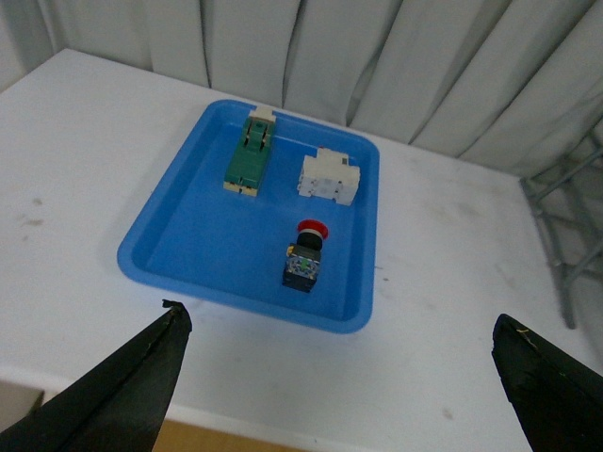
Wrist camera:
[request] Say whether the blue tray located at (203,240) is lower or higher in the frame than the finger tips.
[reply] In the frame, the blue tray located at (203,240) appears higher than the finger tips.
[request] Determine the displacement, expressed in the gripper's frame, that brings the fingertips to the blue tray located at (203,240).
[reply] The fingertips will meet the blue tray located at (203,240) after a gripper-frame move of 11.8 cm to the left, 15.2 cm down and 28.6 cm forward.
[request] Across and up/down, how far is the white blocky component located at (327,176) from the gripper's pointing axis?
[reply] The gripper should go 2.5 cm to the right and 10.8 cm down.
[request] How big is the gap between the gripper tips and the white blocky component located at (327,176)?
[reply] Roughly 38.5 cm.
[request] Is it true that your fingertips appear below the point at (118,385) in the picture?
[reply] No.
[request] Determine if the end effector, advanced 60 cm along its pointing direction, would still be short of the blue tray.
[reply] no
